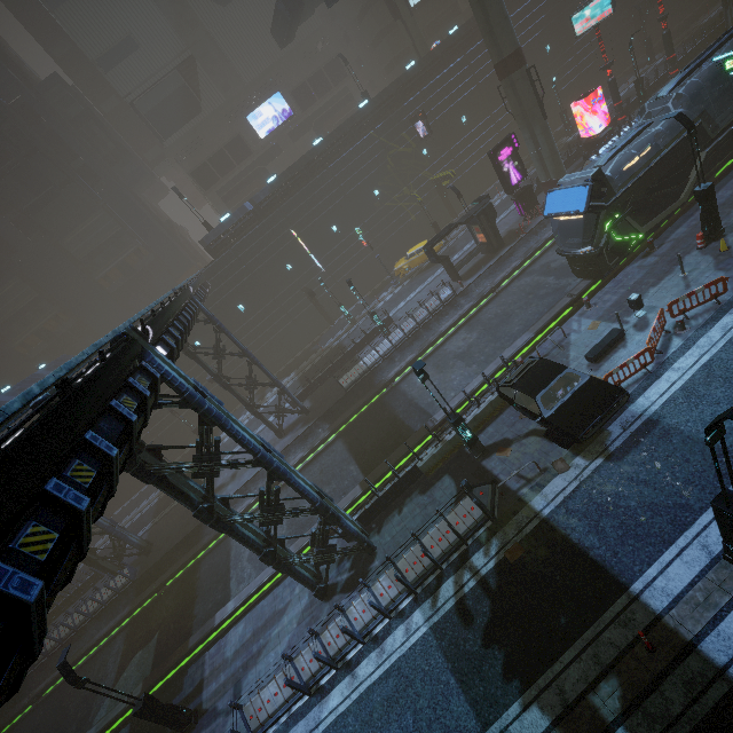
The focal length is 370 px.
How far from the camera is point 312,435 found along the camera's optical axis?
84.8ft

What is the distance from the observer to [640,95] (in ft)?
98.5

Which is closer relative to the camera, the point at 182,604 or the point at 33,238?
the point at 182,604

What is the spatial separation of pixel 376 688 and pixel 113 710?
15.7 metres

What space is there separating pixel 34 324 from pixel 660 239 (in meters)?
57.7

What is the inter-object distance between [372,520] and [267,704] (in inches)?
275

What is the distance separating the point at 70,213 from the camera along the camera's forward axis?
40781 millimetres

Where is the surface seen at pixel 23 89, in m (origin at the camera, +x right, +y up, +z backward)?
(-34.95, 28.18, -37.34)

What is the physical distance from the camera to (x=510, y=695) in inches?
365

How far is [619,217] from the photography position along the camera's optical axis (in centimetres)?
1734

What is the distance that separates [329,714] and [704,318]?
18.8m

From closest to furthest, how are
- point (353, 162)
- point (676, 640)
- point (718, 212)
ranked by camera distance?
1. point (676, 640)
2. point (718, 212)
3. point (353, 162)

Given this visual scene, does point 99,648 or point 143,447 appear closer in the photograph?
point 143,447

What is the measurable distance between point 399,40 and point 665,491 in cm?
5369

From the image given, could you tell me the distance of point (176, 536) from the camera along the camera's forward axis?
25.9 m

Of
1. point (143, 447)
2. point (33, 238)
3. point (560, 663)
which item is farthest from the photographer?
point (33, 238)

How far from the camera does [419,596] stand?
12477 millimetres

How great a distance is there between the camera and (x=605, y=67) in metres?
28.6

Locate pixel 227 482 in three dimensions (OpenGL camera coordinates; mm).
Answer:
(-10329, -8628, -27203)

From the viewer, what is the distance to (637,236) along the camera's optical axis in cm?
1850

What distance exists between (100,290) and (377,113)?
37.6 m

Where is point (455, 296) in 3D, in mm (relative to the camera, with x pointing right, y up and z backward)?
(6509, 5165, -26875)

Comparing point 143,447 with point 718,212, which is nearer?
point 143,447
